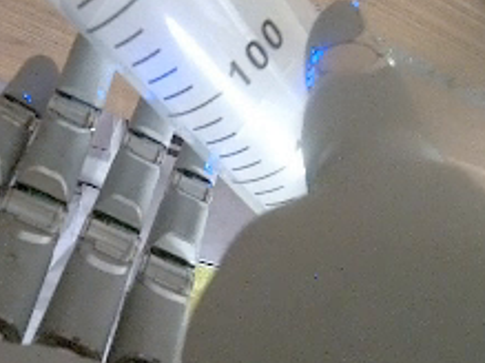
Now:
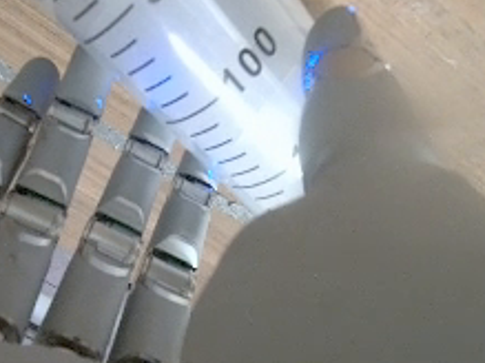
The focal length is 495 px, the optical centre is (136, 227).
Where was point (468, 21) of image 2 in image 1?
out of view
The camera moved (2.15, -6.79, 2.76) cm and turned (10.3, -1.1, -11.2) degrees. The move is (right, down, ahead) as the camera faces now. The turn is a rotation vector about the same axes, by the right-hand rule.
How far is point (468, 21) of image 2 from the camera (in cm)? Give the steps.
Match in image 1: out of view, so can't triangulate
Estimated depth: about 14.5 cm
